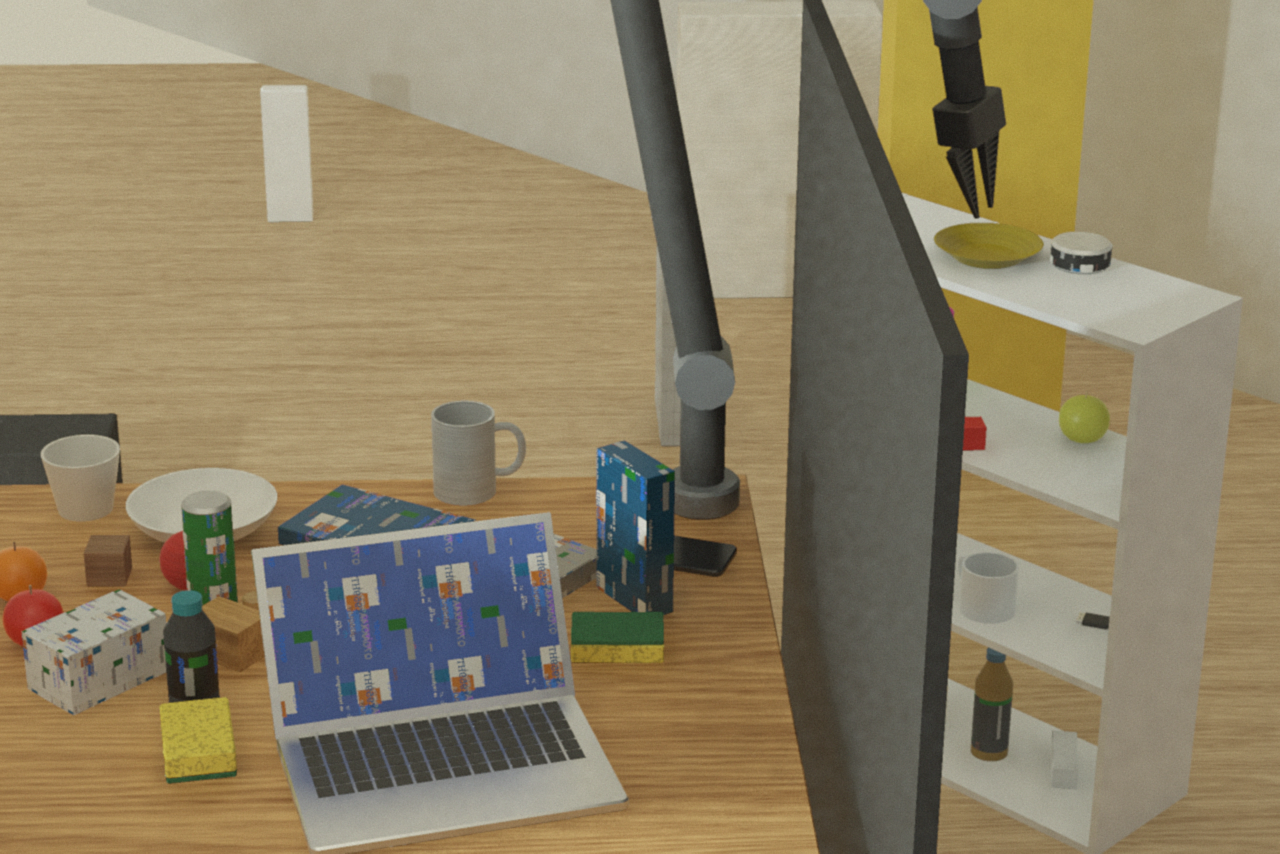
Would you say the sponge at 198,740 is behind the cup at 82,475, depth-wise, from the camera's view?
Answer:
No
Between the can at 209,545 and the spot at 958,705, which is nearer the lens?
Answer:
can at 209,545
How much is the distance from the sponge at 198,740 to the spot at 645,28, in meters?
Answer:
0.90
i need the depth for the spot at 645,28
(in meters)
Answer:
2.78
